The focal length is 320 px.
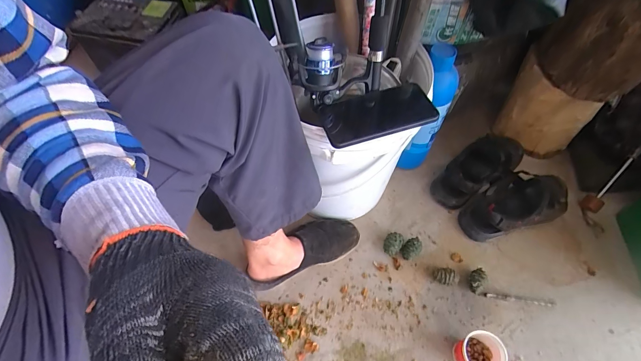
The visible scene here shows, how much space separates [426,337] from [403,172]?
1.246 ft

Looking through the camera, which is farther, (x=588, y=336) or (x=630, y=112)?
(x=630, y=112)

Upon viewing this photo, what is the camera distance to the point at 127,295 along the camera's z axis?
0.155 m

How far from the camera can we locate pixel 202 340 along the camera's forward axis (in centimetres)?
13.4

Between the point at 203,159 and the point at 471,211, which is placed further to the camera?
the point at 471,211

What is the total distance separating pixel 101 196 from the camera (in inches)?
8.40

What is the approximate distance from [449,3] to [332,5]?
0.255m

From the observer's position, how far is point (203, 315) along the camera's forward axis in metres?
0.140

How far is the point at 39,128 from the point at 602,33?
0.848 metres

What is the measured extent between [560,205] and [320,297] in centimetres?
56.6

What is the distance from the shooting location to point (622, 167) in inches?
29.82

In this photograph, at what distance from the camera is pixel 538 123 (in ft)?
2.557

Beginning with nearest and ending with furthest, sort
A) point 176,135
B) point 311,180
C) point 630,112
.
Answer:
1. point 176,135
2. point 311,180
3. point 630,112

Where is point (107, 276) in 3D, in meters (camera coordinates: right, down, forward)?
(-0.114, 0.052, 0.170)

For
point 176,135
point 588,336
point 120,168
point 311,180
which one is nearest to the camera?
point 120,168

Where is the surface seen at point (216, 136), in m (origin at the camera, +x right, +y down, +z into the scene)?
(-0.112, -0.047, 0.344)

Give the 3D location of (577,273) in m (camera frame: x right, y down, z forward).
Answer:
(0.558, 0.202, 0.698)

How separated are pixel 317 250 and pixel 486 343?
13.85 inches

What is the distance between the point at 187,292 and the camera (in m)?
0.148

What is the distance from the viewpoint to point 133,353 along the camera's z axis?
14.1 cm

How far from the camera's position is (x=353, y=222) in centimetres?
73.4

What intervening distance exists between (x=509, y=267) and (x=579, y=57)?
45.0 centimetres

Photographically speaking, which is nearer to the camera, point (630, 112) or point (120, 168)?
point (120, 168)
